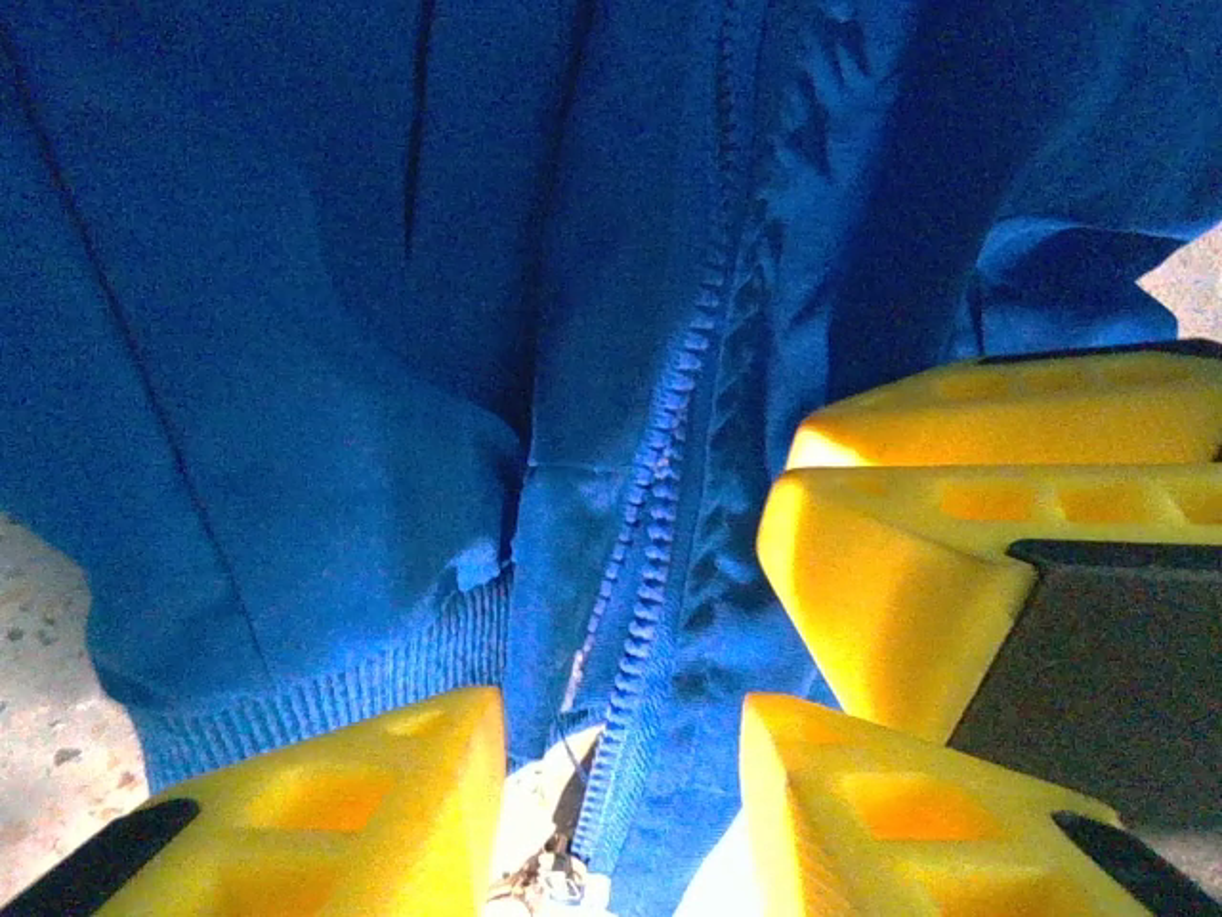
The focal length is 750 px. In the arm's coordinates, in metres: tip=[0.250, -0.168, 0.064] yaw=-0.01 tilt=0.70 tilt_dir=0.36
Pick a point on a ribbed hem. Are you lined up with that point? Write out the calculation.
Ribbed hem: pixel (325, 700)
Spot straight below the gripper: (456, 605)
Gap right in the picture ≈ -0.023 m
Gap up in the picture ≈ -0.010 m
Picture right, in the arm's axes = (cos(yaw), sin(yaw)) = (cos(-0.01), sin(-0.01)) = (1.000, -0.010)
Picture up, in the arm's axes = (-sin(yaw), cos(yaw)) = (0.010, 1.000)
Move = gap right · picture right + gap up · picture up = -0.023 · (1.000, -0.010) + (-0.010) · (0.010, 1.000) = (-0.023, -0.010) m
Target = tip + move = (0.250, -0.168) + (-0.023, -0.010) = (0.227, -0.178) m
Length of the move = √((-0.023)² + (-0.010)²) = 0.025 m
Lined up (within 0.02 m)? 0.025 ≥ 0.02, so no
